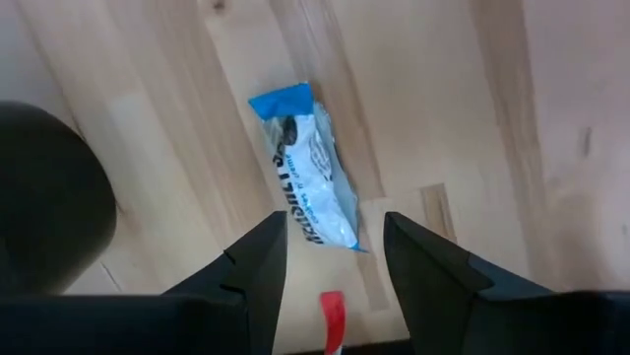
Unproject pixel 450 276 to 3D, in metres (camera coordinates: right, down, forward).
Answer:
(0.029, 0.021, 0.068)

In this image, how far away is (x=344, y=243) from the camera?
15.5 cm

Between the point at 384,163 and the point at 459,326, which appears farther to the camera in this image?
the point at 384,163

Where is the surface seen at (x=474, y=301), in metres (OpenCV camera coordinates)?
(0.030, 0.024, 0.060)

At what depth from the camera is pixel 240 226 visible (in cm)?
18.2

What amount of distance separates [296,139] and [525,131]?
4.02 inches

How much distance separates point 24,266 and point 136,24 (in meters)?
0.116

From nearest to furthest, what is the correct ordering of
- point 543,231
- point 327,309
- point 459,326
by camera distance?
1. point 459,326
2. point 543,231
3. point 327,309

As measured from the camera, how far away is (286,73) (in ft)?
0.490

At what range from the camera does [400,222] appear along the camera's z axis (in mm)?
98

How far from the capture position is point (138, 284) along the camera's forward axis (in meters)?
0.210

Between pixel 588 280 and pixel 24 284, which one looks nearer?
pixel 24 284

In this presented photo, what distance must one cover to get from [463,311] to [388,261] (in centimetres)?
3.9

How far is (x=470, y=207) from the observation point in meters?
0.158

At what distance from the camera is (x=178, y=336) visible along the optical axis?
35 mm

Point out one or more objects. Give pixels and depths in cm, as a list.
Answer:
- light-blue-and-white candy bar [310,187]: 14.8 cm

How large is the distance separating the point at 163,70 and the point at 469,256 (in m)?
0.155

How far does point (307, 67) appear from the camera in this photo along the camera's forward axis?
0.483ft
